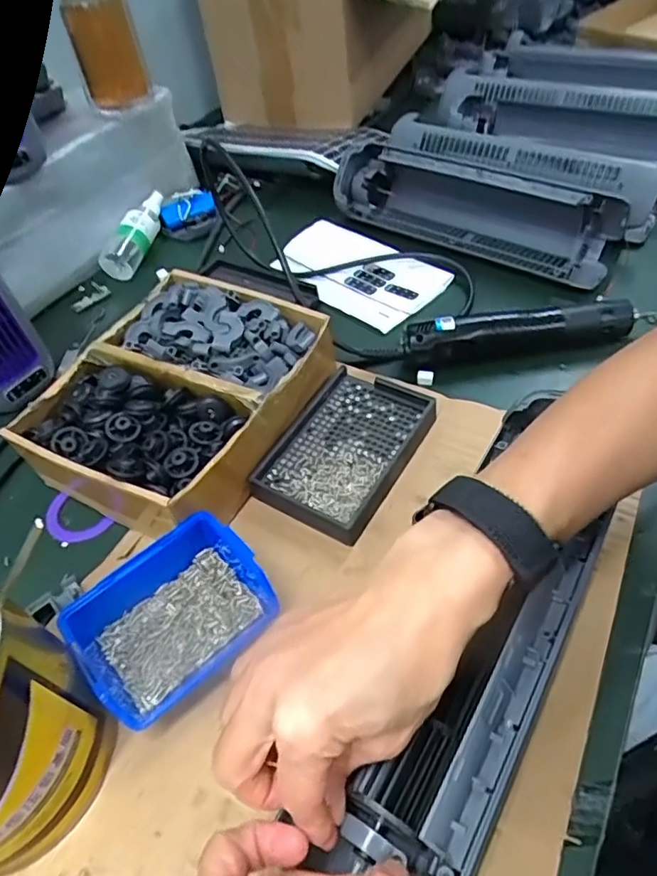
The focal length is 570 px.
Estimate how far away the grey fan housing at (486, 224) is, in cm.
60.6
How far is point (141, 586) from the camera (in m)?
0.328
